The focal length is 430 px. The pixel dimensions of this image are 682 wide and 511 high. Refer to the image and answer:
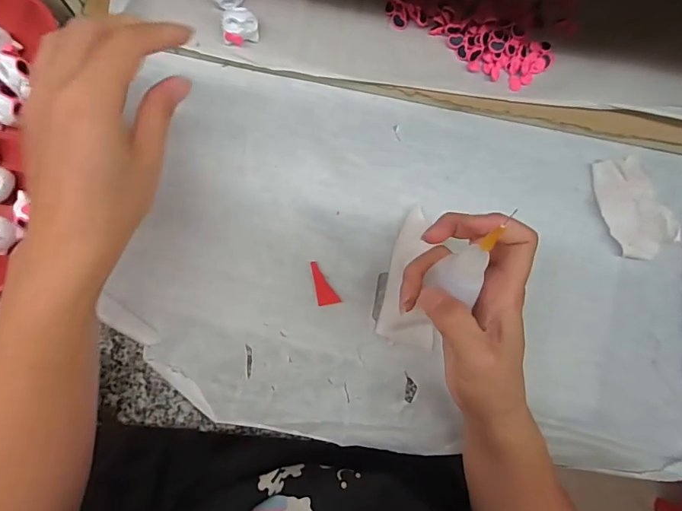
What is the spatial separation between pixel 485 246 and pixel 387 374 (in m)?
0.150

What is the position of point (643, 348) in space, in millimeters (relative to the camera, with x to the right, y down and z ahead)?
(242, 75, 336)

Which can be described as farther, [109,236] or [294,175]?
[294,175]

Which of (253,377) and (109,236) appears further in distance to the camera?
(253,377)

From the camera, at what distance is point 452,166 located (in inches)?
13.32

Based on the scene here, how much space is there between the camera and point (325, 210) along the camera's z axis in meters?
0.328

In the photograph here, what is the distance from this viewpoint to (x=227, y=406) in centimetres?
30.8

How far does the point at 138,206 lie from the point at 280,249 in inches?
4.63

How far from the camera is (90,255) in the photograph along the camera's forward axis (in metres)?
0.207

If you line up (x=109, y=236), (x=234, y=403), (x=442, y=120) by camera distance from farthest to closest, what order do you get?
(x=442, y=120)
(x=234, y=403)
(x=109, y=236)

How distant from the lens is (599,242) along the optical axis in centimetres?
33.5

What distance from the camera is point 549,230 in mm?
335

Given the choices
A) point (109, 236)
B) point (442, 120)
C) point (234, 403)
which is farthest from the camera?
point (442, 120)

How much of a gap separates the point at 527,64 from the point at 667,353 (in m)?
0.257

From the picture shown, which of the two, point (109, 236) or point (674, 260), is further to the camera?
point (674, 260)

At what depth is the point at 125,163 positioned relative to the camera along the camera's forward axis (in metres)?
0.205

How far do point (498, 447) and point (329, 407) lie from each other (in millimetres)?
118

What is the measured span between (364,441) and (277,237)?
16.2cm

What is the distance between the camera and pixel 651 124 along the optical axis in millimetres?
335

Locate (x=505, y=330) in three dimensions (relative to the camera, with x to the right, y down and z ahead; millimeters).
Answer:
(86, 39, 223)

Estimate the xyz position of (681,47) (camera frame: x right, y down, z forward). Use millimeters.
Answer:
(324, -198, 398)

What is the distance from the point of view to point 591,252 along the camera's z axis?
0.334 meters

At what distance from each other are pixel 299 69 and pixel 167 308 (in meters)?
0.201
